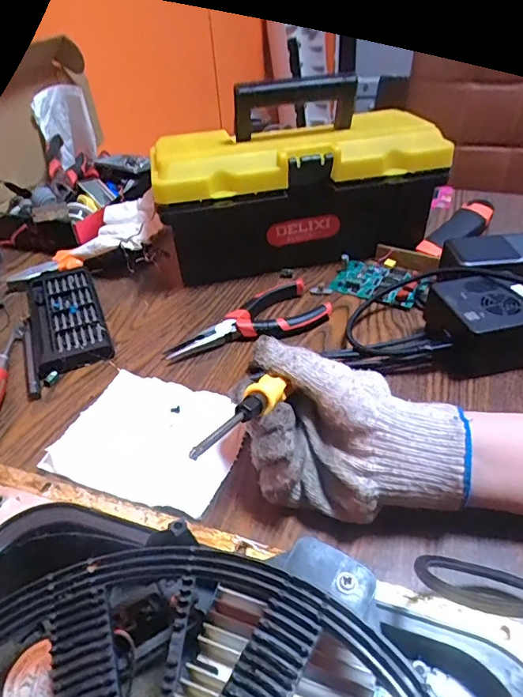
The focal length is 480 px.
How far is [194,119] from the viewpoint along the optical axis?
1234 millimetres

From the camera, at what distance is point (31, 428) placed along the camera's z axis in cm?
37.3

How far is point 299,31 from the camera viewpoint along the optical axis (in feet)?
4.276

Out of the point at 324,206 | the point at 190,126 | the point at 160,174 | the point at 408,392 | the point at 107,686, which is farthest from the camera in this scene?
the point at 190,126

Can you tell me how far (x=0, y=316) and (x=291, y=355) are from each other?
1.131ft

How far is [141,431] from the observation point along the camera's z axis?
0.366 m

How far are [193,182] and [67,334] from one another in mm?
181

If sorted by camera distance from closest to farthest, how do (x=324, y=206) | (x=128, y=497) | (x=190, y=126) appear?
1. (x=128, y=497)
2. (x=324, y=206)
3. (x=190, y=126)

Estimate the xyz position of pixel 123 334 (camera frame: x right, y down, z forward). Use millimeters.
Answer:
(-131, -13, 457)

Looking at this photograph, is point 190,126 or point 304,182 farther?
point 190,126

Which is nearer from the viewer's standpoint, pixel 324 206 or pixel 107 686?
pixel 107 686

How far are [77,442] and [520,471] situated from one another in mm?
293

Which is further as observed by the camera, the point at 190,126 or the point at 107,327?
the point at 190,126

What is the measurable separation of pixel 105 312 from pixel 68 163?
12.64 inches

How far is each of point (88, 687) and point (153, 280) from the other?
1.362ft

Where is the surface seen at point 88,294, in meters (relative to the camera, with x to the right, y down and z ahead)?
(-0.176, -0.055, 0.490)

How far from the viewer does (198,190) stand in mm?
445

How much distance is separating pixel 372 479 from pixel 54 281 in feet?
1.300

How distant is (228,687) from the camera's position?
177mm

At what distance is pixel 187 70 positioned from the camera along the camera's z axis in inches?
44.76

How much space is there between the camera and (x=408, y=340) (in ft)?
1.364

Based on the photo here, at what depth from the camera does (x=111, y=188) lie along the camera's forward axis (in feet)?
2.049

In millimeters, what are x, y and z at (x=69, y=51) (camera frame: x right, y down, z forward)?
(-246, -381, 619)
